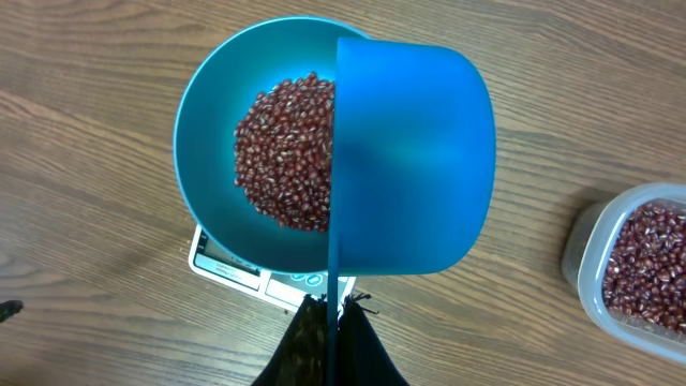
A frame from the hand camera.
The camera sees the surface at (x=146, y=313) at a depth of 0.35 meters.
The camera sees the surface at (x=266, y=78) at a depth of 0.27 meters.
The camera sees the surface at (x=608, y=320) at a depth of 0.24 meters.
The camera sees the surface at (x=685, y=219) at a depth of 0.27 meters.
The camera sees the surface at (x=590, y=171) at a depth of 0.31 meters.
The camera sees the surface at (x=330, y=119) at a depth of 0.27 meters.
